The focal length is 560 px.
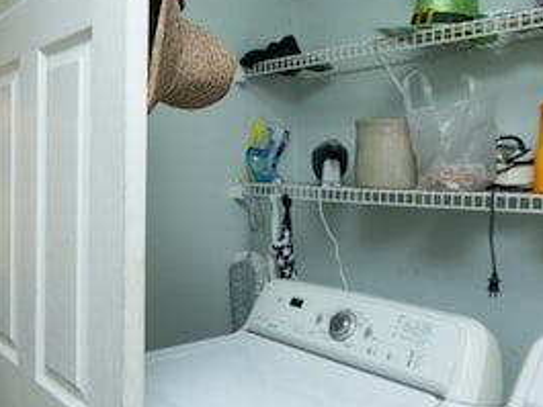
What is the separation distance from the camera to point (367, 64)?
5.89ft

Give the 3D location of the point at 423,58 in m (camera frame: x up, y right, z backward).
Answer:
(0.43, 0.43, -1.69)

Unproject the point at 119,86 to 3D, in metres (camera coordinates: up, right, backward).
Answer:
(0.16, -0.21, -0.74)

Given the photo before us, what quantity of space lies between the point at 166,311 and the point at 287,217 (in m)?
0.48

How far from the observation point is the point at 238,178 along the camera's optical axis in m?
1.91

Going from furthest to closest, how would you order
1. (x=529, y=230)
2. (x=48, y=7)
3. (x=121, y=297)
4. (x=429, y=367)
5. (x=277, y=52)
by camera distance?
(x=277, y=52) → (x=529, y=230) → (x=429, y=367) → (x=48, y=7) → (x=121, y=297)

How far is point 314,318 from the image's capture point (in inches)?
55.3

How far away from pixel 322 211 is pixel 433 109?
58 cm

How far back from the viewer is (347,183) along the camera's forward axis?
5.85 ft

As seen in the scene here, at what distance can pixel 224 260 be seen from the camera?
6.20ft

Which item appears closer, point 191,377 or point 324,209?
point 191,377

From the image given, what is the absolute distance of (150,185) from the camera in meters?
1.69

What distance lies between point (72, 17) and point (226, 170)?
105 centimetres

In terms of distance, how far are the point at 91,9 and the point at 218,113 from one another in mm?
1030

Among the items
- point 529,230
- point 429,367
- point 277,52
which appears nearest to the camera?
point 429,367

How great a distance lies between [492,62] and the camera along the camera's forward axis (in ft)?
5.14

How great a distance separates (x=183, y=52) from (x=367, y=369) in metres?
0.77

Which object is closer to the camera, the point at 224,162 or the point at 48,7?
the point at 48,7

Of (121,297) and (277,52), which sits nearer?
(121,297)

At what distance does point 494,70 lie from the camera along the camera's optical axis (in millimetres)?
1565

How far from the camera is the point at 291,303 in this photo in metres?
1.48

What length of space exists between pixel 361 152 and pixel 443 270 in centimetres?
42

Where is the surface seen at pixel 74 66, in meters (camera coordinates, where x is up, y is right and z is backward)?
(0.22, -0.31, -0.86)
